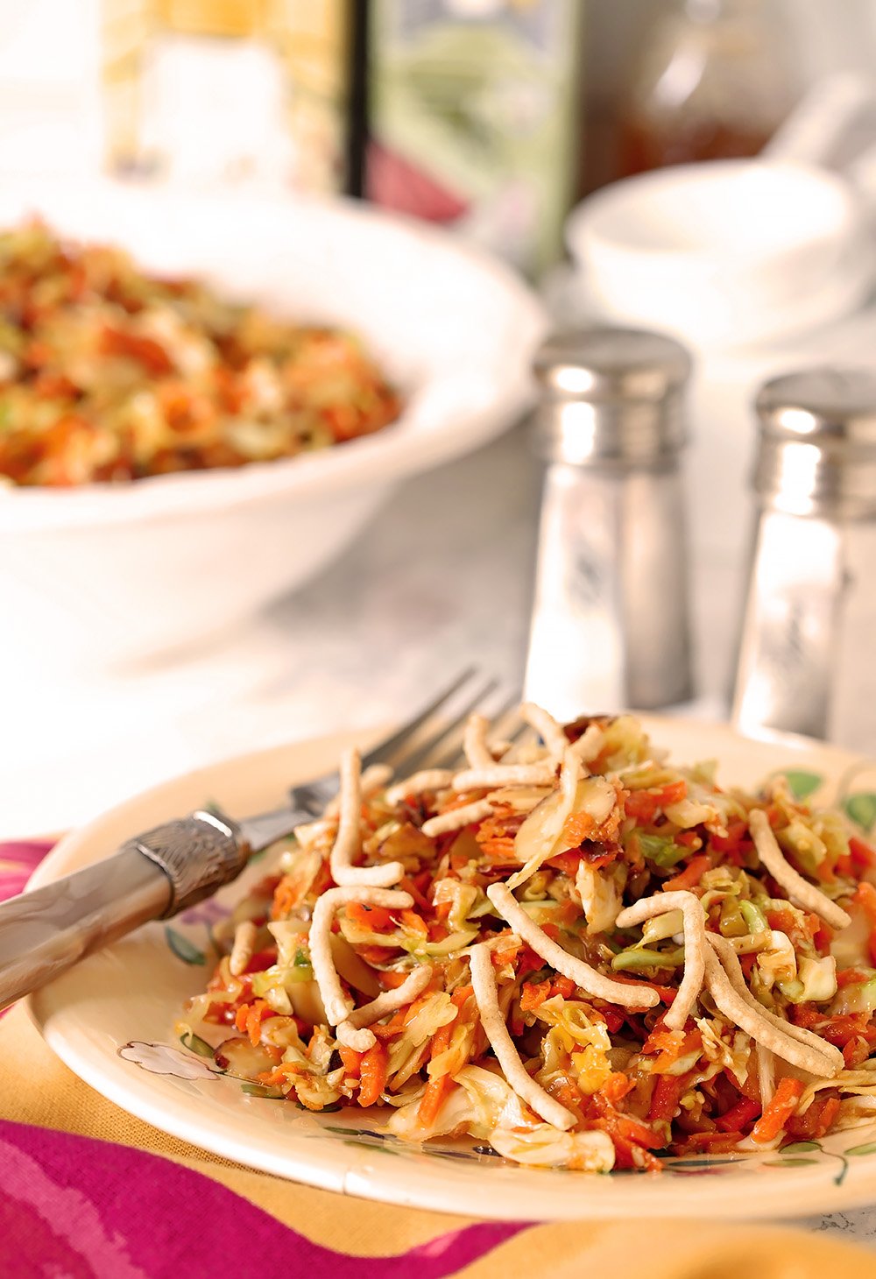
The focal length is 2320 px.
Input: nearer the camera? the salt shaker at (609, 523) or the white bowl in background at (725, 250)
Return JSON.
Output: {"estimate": "salt shaker"}
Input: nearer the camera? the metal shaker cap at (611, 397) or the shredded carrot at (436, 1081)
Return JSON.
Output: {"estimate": "shredded carrot"}
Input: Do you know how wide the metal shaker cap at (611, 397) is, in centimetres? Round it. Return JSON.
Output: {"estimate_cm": 4}
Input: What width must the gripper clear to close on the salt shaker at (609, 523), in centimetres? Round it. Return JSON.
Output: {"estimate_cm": 4}
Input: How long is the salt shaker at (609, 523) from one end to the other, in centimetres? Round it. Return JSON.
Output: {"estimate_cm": 10}
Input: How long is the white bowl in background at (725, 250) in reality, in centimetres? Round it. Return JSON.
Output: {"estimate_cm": 10}
